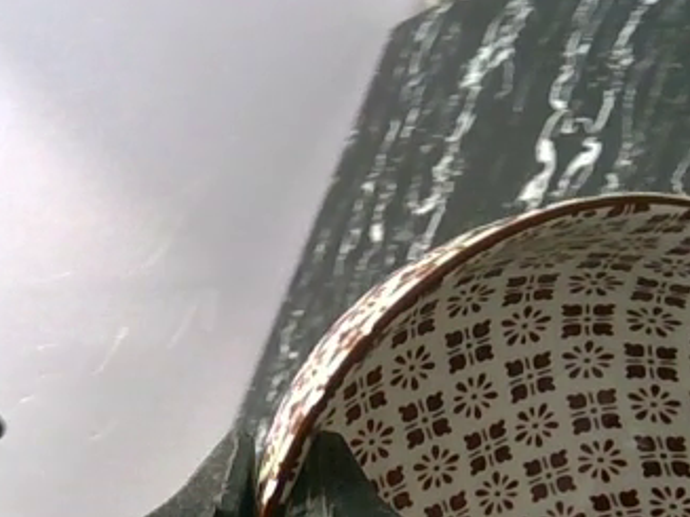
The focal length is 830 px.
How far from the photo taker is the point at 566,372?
0.576 ft

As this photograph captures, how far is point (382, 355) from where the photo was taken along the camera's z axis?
0.159 m

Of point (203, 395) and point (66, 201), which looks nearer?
point (66, 201)

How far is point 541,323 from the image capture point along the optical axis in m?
0.170

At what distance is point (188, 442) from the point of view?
900 millimetres

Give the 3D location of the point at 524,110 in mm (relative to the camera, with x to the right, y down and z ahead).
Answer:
(121, -98, 579)

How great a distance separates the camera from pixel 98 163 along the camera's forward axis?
83.5 cm

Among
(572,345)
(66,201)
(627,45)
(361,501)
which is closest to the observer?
(361,501)

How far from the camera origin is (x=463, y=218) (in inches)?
23.43

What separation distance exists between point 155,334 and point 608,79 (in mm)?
546

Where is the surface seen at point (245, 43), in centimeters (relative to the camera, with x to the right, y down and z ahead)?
(-10.1, -21.6, 86.8)

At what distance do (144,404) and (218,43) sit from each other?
1.254 feet

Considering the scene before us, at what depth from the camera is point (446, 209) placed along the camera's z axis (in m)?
0.624

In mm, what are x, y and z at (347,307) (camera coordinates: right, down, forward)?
(2, 43, 714)

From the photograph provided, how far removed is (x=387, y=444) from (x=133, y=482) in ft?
2.584

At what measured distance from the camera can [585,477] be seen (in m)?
0.178

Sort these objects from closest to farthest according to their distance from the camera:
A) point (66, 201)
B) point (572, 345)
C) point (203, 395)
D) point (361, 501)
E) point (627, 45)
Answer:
point (361, 501), point (572, 345), point (627, 45), point (66, 201), point (203, 395)

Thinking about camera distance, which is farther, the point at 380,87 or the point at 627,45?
the point at 380,87

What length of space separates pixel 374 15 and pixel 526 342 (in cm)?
78.6

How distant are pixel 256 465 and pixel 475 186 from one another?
18.88 inches

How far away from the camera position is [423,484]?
0.560 ft

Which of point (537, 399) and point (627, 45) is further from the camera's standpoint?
point (627, 45)

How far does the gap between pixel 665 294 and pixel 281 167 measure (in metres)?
0.750
